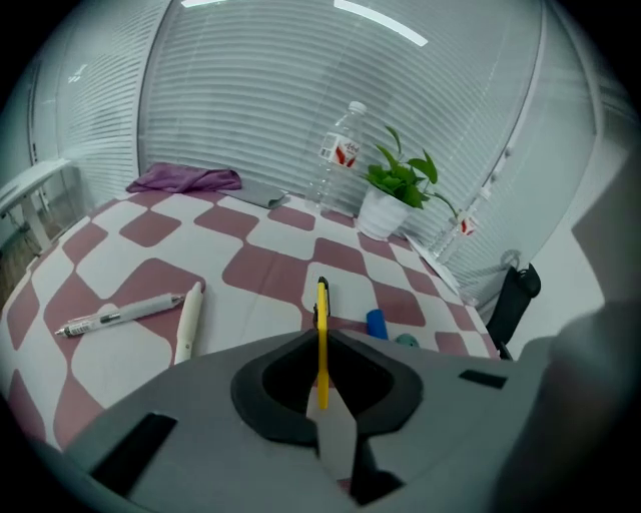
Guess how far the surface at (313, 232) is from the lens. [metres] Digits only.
0.254
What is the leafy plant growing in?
A white pot
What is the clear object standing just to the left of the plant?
It is a plastic bottle with a label.
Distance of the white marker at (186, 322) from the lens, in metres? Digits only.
0.083
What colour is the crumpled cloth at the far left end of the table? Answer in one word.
Purple
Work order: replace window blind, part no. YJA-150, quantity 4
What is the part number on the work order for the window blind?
The part number is YJA-150.
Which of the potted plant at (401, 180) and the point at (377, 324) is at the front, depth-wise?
point at (377, 324)
